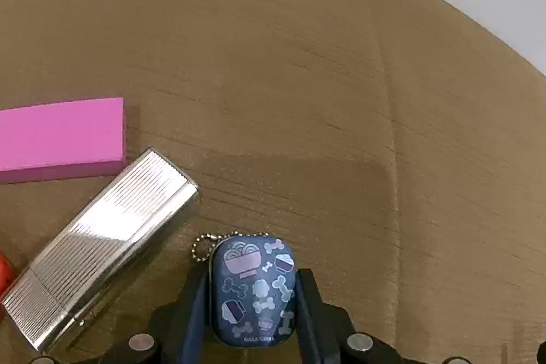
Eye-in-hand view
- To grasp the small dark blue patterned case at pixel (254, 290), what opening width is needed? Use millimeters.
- 28 millimeters.
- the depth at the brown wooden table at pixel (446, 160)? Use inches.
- 7.4 inches.
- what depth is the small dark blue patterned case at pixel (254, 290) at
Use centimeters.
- 10.5 centimeters.
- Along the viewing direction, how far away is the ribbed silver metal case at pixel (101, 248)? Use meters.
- 0.107 meters.
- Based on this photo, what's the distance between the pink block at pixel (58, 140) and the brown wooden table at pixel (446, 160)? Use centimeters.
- 21.1 centimeters.
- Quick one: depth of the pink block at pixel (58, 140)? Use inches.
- 4.6 inches.
